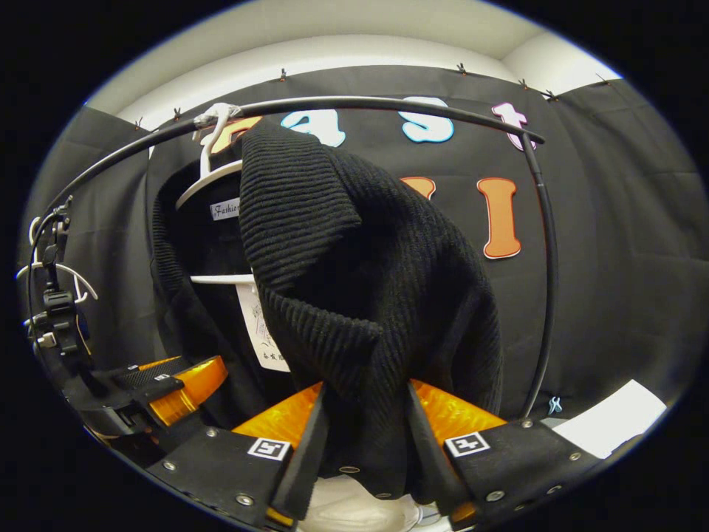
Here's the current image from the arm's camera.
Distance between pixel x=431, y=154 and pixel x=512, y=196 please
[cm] 34.5 cm.
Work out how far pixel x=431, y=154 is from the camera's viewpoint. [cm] 70.6 cm.
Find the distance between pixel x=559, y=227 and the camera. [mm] 673 mm.
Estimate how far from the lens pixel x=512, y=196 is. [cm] 69.1 cm.
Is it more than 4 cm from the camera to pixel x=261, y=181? Yep.
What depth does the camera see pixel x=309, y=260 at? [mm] 101 mm.
